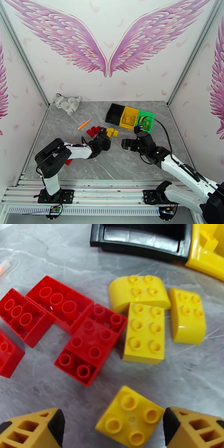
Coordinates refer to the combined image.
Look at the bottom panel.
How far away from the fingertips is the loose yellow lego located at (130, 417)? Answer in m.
about 0.011m
